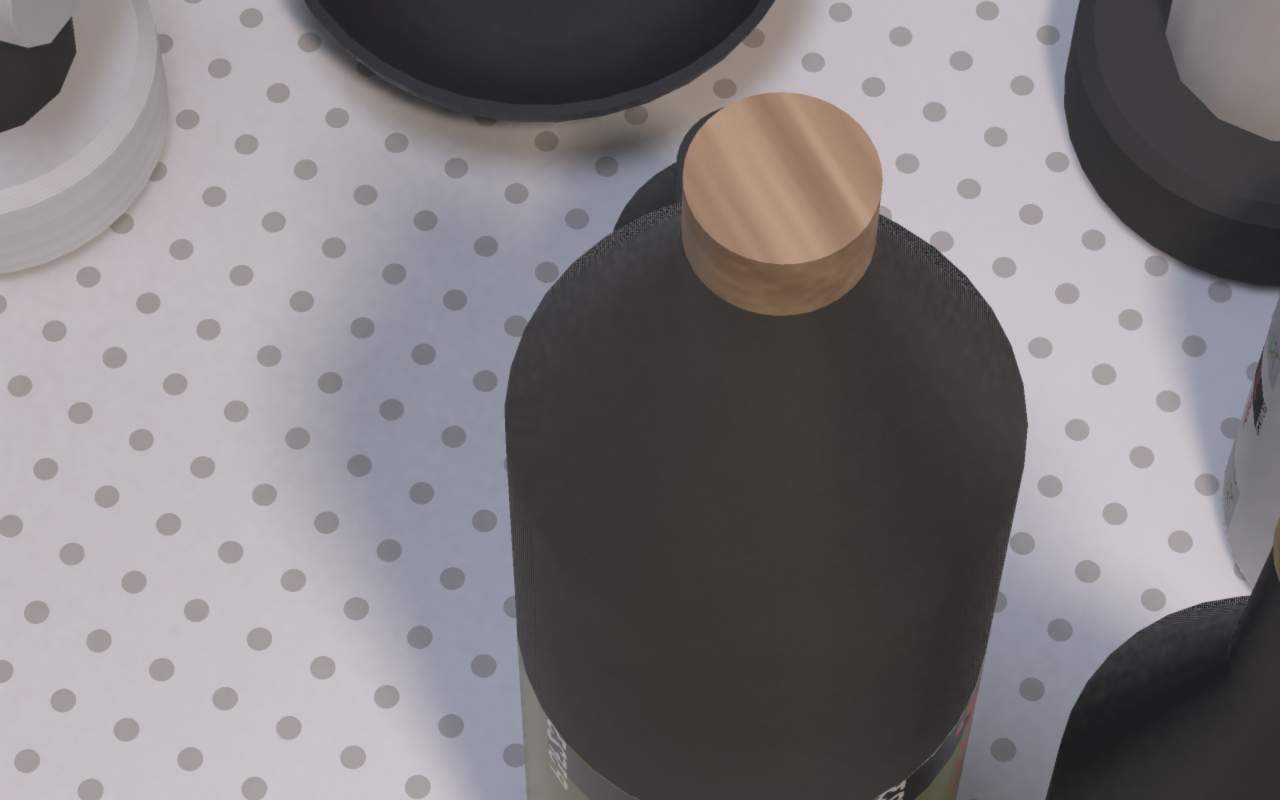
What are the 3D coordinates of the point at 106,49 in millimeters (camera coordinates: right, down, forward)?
(-126, -83, 915)

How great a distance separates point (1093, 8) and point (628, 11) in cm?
11.7

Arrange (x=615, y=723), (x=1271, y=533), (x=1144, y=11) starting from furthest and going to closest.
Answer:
(x=1144, y=11) → (x=1271, y=533) → (x=615, y=723)

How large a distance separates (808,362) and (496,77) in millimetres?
362

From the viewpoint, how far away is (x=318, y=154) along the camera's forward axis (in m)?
0.942

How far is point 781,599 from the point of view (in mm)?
622

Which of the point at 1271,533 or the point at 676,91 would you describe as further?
the point at 676,91

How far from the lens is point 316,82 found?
3.123 feet

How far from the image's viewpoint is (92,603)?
887 millimetres

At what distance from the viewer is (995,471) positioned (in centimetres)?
63.5

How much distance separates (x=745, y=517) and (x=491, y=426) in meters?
0.300

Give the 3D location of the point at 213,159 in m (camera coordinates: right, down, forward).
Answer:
(-0.104, -0.059, 0.942)

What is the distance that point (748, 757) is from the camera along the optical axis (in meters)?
0.667

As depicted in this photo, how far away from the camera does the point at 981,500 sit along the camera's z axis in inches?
24.92

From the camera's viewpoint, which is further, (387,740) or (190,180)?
(190,180)

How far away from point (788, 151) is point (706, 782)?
0.474ft

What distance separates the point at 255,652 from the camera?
88.1 cm
